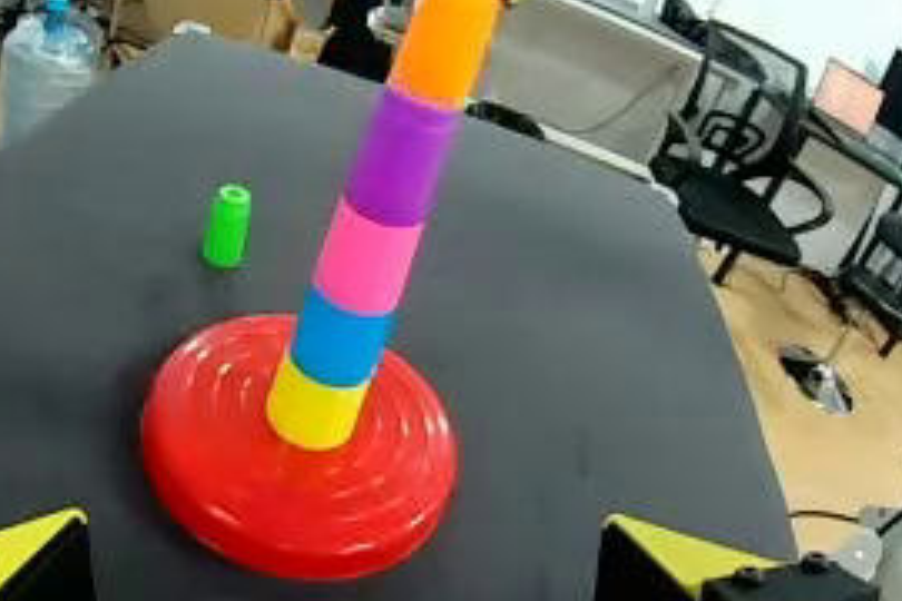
Relative to the purple cylinder at 399,165, the green cylinder at 235,205 is on the left in the image.
Pushing the purple cylinder at 399,165 to the green cylinder at 235,205 moves it, in depth from the camera, farther
